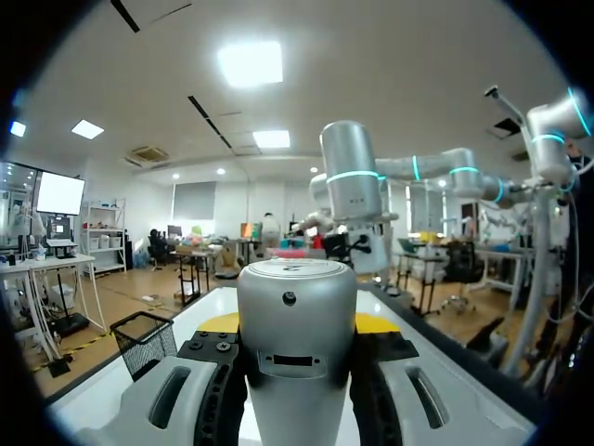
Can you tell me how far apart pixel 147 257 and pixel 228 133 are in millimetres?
3952

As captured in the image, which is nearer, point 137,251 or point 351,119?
point 351,119

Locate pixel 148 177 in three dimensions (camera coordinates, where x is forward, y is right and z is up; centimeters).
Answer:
(398.7, -415.6, 143.5)

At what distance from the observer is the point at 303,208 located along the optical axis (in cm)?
490.4

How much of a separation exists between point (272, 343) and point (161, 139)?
3913 millimetres

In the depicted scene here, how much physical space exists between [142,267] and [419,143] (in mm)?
6870

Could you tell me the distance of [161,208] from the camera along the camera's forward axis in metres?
4.658

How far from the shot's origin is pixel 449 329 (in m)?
1.421

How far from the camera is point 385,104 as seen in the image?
2.034 metres

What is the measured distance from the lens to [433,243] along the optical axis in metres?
3.769

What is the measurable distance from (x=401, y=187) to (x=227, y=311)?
5098mm

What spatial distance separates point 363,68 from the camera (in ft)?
4.717

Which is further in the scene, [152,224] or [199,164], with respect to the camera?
[152,224]

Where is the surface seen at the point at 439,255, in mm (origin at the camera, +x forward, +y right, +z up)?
(1924, 1647, -299)

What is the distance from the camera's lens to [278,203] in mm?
4886

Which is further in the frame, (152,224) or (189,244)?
(152,224)

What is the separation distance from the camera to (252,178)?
4.866 metres
